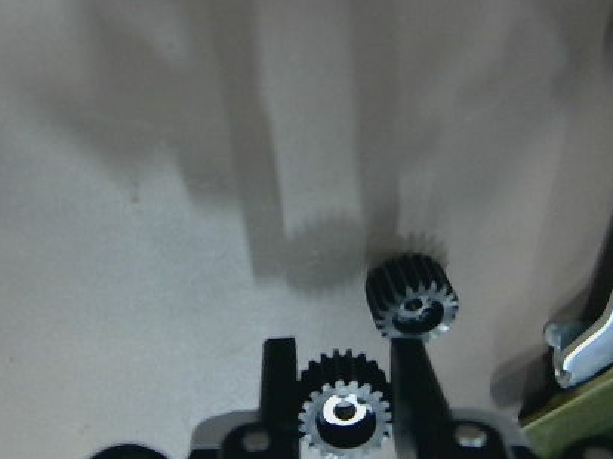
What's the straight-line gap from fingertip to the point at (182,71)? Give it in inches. 3
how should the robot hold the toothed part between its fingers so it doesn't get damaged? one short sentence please grip it evenly on opposite sides, just firmly enough that it doesn't slip or chip its teeth.
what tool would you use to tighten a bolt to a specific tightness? a torque wrench
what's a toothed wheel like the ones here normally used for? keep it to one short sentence it meshes with other toothed parts to pass on rotation and change speed or torque.
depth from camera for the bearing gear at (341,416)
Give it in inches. 6
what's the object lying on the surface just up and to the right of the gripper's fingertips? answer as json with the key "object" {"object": "small gear"}
